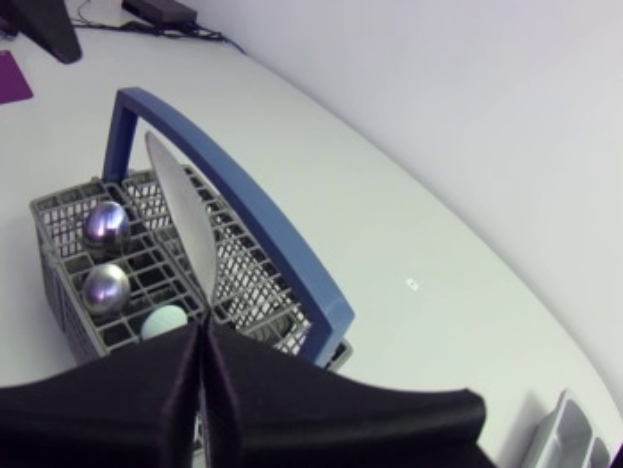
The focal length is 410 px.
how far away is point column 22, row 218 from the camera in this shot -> about 14.4 in
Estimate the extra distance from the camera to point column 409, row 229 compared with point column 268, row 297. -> about 14.5 in
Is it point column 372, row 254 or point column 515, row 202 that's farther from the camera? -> point column 515, row 202
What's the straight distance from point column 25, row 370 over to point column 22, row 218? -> about 7.5 in
